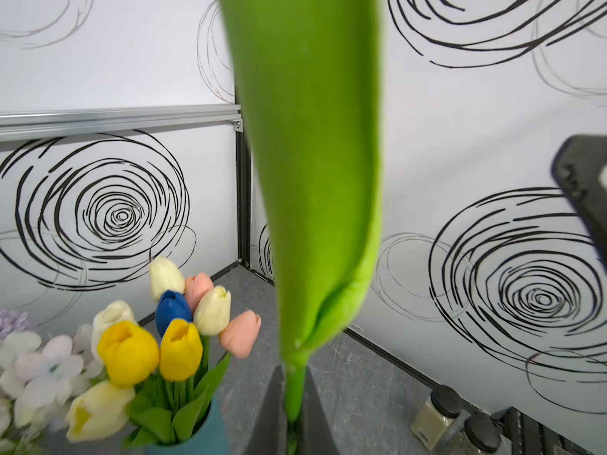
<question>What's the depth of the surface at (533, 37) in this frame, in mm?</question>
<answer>I'd estimate 338 mm.</answer>
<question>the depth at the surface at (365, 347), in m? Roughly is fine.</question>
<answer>The depth is 0.59 m.</answer>
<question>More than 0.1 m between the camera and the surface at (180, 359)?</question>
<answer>yep</answer>
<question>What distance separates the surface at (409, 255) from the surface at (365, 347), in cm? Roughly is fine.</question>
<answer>Just about 23 cm.</answer>
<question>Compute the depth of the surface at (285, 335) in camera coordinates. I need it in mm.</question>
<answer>82 mm or so.</answer>
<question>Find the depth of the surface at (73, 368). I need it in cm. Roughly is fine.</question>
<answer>It's about 20 cm away.</answer>
